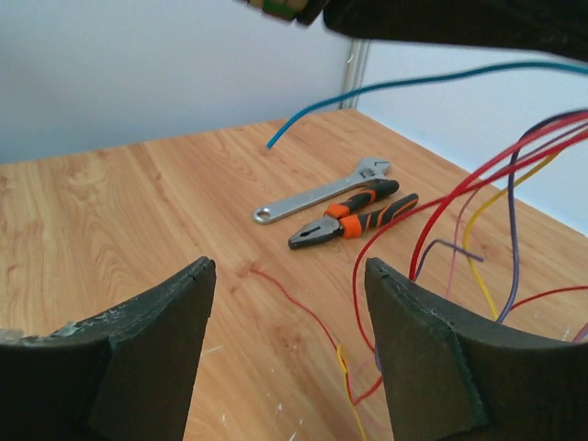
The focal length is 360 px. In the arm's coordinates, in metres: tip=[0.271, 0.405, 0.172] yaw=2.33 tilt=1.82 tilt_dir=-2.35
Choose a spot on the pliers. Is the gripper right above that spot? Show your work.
Pliers: at (337, 222)
Spot straight below the gripper: (259, 436)
Error right in the picture ≈ 0.071 m
Error up in the picture ≈ 0.223 m
Picture right, in the arm's axes = (cos(yaw), sin(yaw)) = (cos(2.33), sin(2.33)) = (-0.688, 0.725)
Picture up, in the arm's axes = (-sin(yaw), cos(yaw)) = (-0.725, -0.688)
Move = error right × picture right + error up × picture up = 0.071 × (-0.688, 0.725) + 0.223 × (-0.725, -0.688) = (-0.211, -0.102) m
Goal = tip + move = (0.271, 0.405) + (-0.211, -0.102) = (0.060, 0.303) m
Distance to move = √((-0.211)² + (-0.102)²) = 0.234 m
Lined up (within 0.02 m)? 0.234 ≥ 0.02, so no
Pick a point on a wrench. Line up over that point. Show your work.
Wrench: at (370, 172)
Spot straight below the gripper: (259, 436)
Error right in the picture ≈ 0.135 m
Error up in the picture ≈ 0.357 m
Picture right, in the arm's axes = (cos(yaw), sin(yaw)) = (cos(2.33), sin(2.33)) = (-0.688, 0.725)
Picture up, in the arm's axes = (-sin(yaw), cos(yaw)) = (-0.725, -0.688)
Move = error right × picture right + error up × picture up = 0.135 × (-0.688, 0.725) + 0.357 × (-0.725, -0.688) = (-0.352, -0.148) m
Goal = tip + move = (0.271, 0.405) + (-0.352, -0.148) = (-0.081, 0.257) m
Distance to move = √((-0.352)² + (-0.148)²) = 0.382 m
Lined up before moving (within 0.02 m)? 0.382 ≥ 0.02, so no
